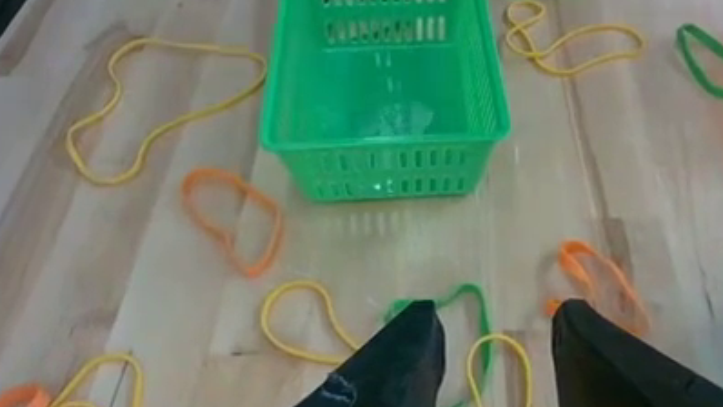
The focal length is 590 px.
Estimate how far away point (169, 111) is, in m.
0.348
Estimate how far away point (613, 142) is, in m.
0.341
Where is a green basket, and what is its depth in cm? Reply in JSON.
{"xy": [386, 113], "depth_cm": 34.9}
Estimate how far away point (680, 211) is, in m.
0.312
